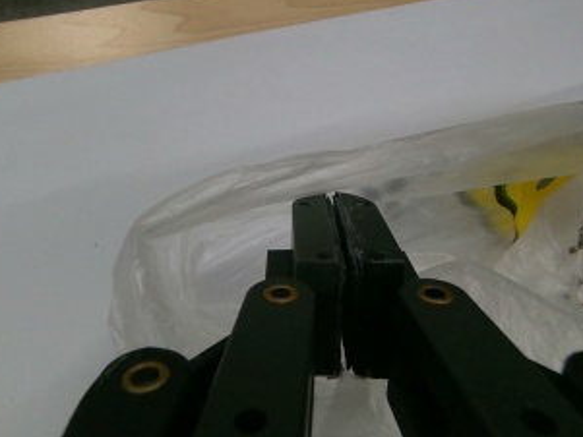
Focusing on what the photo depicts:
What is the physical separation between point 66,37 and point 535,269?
0.244 meters

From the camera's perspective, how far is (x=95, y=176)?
0.157m

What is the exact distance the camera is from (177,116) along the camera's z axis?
0.178 metres

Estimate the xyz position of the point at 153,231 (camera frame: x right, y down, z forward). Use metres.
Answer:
(-0.047, 0.004, 0.144)

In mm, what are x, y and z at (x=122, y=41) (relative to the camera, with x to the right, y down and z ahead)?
(-86, -91, 214)

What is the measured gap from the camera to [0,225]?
0.141 m

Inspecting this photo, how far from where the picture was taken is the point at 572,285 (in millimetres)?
181

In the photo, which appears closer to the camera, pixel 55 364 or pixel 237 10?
pixel 55 364

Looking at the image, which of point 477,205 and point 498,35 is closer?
point 477,205

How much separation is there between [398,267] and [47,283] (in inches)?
4.54

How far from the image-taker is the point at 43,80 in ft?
0.556

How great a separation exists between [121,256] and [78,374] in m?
0.039

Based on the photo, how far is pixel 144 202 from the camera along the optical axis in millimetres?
157

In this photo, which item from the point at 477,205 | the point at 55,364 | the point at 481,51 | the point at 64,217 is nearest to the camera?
the point at 55,364

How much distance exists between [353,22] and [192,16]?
0.090m

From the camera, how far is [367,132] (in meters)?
0.200

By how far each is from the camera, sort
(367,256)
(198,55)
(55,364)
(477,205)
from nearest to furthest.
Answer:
(367,256) → (55,364) → (477,205) → (198,55)

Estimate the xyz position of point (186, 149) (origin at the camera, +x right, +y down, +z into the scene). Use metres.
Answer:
(-0.043, -0.028, 0.171)

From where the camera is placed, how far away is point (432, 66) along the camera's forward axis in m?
0.235

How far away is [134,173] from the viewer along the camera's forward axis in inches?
6.34

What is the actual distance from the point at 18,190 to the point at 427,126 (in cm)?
18.0

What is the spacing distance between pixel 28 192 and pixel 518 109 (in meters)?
0.243

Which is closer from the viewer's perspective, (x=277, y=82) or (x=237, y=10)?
(x=277, y=82)
